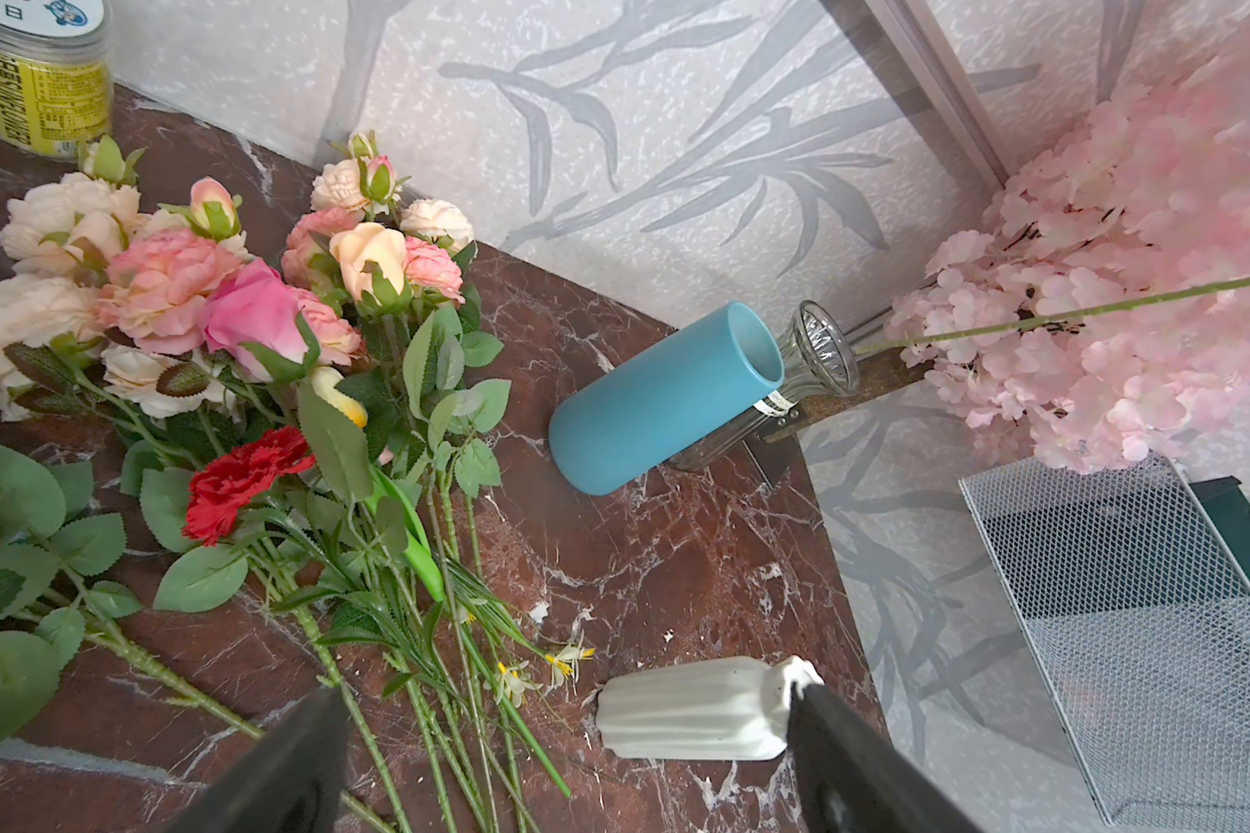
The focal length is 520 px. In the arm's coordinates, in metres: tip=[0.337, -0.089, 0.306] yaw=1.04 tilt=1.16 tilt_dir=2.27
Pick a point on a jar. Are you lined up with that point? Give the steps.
Jar: at (22, 81)
Spot straight below the gripper: (252, 758)
Offset right in the picture ≈ -0.227 m
Offset up in the picture ≈ 0.312 m
Picture right, in the arm's axes = (cos(yaw), sin(yaw)) = (cos(1.04), sin(1.04)) = (0.506, 0.862)
Picture up, in the arm's axes = (-sin(yaw), cos(yaw)) = (-0.862, 0.506)
Move = offset right × picture right + offset up × picture up = -0.227 × (0.506, 0.862) + 0.312 × (-0.862, 0.506) = (-0.384, -0.038) m
Target = tip + move = (0.337, -0.089) + (-0.384, -0.038) = (-0.047, -0.127) m
Length of the move = √((-0.384)² + (-0.038)²) = 0.386 m
Lined up (within 0.02 m)? 0.386 ≥ 0.02, so no
